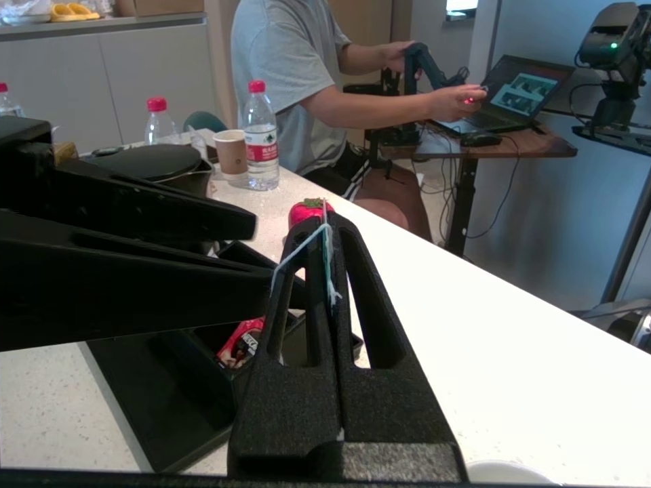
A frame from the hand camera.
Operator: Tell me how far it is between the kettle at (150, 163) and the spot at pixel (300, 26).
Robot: Just about 0.85 metres.
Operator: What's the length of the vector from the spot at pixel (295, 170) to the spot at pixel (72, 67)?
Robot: Somewhere around 1.25 metres.
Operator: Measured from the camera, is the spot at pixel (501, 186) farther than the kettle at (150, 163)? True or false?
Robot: true
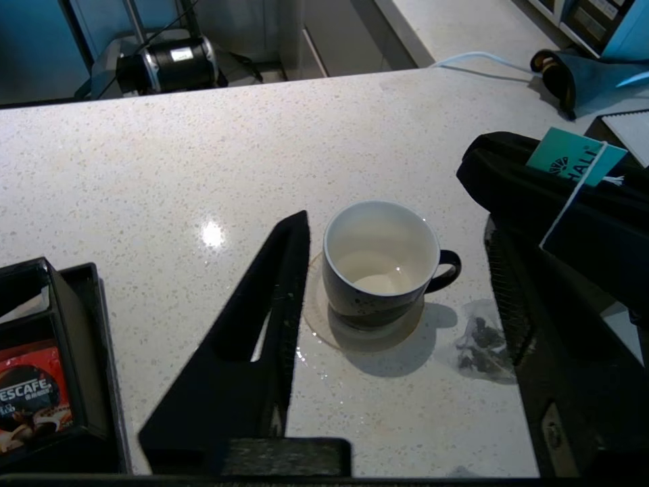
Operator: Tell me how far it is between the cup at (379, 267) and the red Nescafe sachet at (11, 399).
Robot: Just about 0.27 metres.
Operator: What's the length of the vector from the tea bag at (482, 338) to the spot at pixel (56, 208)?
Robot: Somewhere around 0.44 metres.
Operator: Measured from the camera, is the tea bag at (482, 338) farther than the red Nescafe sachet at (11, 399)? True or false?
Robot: true
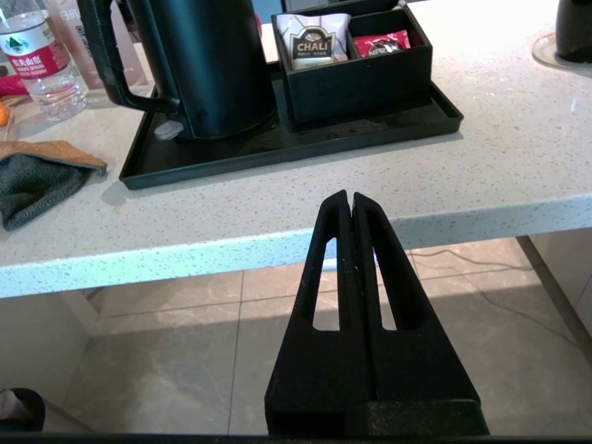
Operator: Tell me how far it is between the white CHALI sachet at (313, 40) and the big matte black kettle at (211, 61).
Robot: Just about 0.13 metres.
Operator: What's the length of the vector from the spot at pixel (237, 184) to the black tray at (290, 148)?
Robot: Somewhere around 0.07 metres.
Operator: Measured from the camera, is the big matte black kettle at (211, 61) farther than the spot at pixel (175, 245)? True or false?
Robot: true
